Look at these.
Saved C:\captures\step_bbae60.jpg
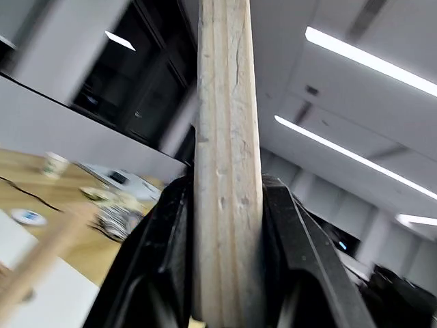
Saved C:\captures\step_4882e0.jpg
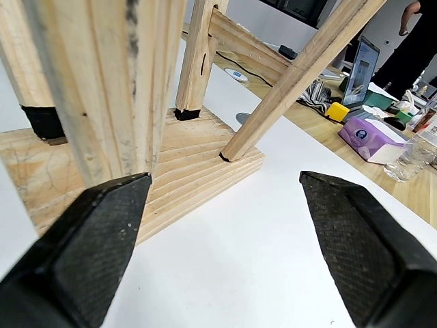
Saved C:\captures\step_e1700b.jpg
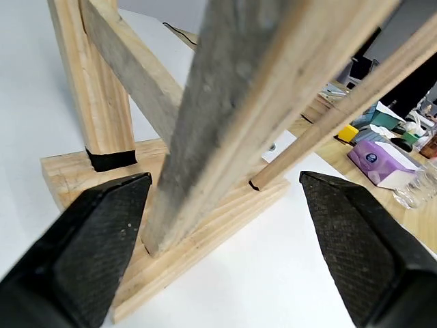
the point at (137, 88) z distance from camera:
3.9 inches
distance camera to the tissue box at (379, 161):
19.4 inches
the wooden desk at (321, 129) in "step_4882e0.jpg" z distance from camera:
22.8 inches
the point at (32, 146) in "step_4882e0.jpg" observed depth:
6.9 inches
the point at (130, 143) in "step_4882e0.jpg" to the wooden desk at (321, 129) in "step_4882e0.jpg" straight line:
22.7 inches
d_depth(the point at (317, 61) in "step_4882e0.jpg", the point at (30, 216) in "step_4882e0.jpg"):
1.0 inches
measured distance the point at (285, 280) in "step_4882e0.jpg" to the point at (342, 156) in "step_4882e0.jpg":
15.7 inches
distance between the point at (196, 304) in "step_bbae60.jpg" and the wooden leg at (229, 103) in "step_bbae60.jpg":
2.7 inches
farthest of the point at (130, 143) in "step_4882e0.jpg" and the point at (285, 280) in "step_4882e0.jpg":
The point at (285, 280) in "step_4882e0.jpg"
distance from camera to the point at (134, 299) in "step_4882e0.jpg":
5.6 inches
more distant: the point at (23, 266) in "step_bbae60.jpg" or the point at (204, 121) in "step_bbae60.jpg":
The point at (23, 266) in "step_bbae60.jpg"
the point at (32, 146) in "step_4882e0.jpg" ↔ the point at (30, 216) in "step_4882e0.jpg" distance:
2.8 inches
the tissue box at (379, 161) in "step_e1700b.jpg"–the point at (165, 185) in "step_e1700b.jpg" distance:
22.2 inches
